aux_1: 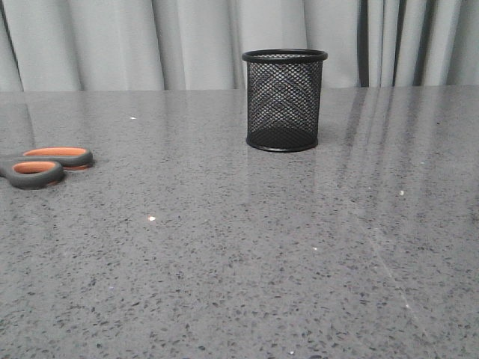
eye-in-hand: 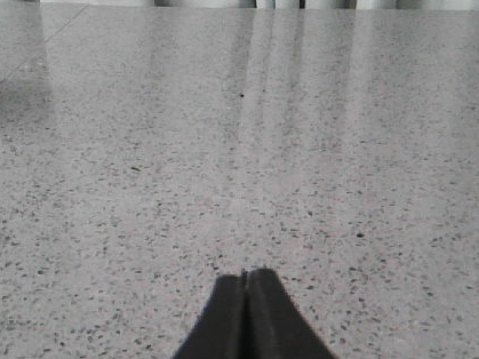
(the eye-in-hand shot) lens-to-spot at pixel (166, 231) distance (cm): 25.6
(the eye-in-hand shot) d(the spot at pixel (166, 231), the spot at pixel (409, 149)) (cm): 15.5
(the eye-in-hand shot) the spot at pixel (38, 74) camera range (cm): 43.0
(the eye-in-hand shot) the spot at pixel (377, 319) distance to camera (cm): 20.9
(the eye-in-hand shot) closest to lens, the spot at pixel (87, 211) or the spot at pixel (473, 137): spot at pixel (87, 211)
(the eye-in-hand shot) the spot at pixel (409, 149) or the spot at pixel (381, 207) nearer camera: spot at pixel (381, 207)
